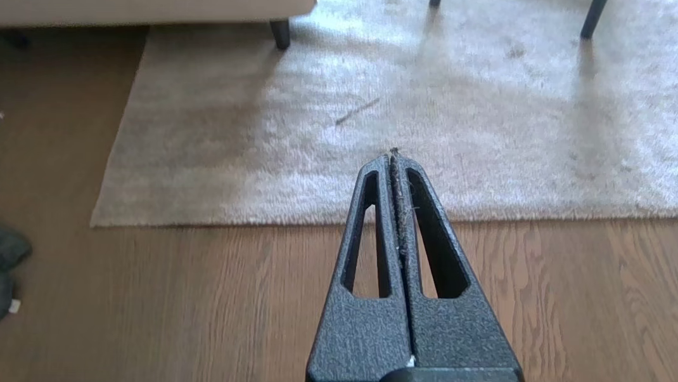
<question>Say the depth of pixel (351, 65). Answer in a sentence.</question>
<answer>The depth is 0.934 meters.</answer>
<question>Given pixel (538, 192) and pixel (429, 30), return the one closer to the camera. Answer in a sentence.</question>
<answer>Pixel (538, 192) sits closer.</answer>
<question>How much more depth does pixel (308, 37) have than pixel (531, 204)? Answer in a sentence.</question>
<answer>It's 0.224 meters farther away.</answer>
<question>Identify the one closer to the camera: pixel (68, 170) or pixel (657, 342). Tell me briefly.</question>
<answer>Closer: pixel (657, 342)</answer>
